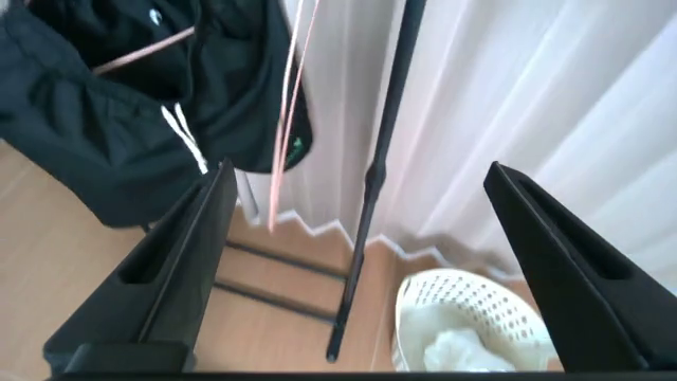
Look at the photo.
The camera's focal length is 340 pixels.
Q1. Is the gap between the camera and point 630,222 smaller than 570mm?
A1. no

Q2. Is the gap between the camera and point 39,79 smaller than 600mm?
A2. yes

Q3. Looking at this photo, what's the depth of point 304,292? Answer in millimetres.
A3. 1287mm

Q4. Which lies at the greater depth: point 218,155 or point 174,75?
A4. point 218,155

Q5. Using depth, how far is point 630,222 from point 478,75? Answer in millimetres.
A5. 610mm

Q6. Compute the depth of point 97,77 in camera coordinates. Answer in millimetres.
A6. 426mm

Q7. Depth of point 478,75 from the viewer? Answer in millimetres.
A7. 663mm

